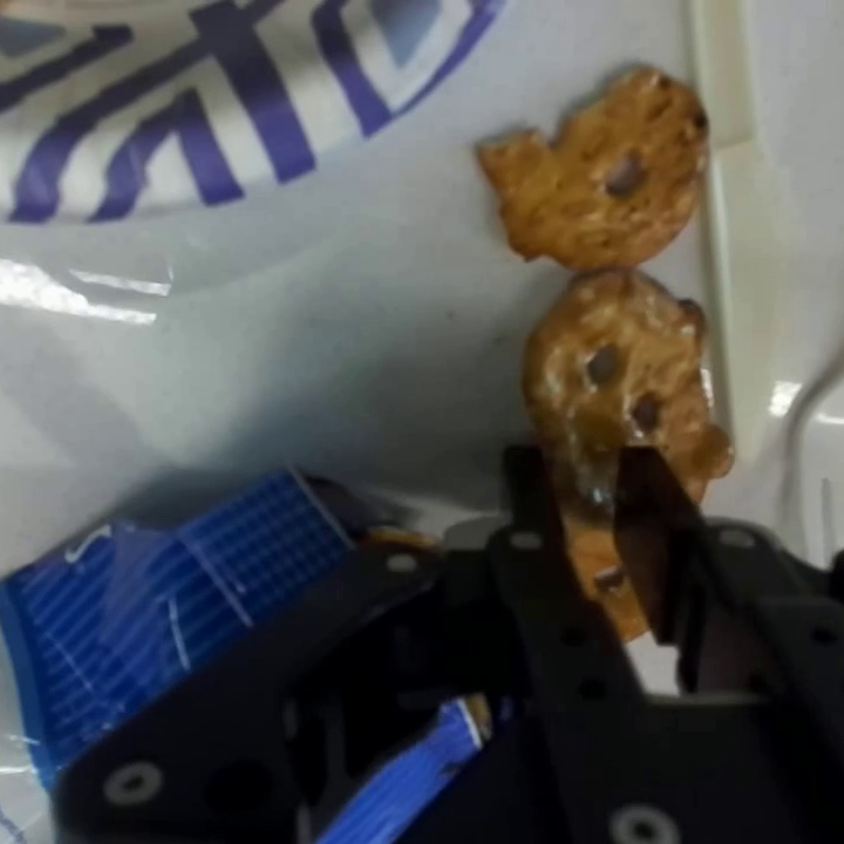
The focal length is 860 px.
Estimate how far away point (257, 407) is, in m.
0.167
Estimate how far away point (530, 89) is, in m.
0.155
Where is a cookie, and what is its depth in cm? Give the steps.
Position in the image: (600, 191)
Endpoints: (507, 231), (709, 131)
Size in the image = √((709 - 507)² + (231 - 131)²) = 225 px
Actual size ≈ 4.2 cm
Depth = focal length × actual size / size in the image = 860 × 4.2 / 225 = 16.1 cm
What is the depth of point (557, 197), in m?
0.160
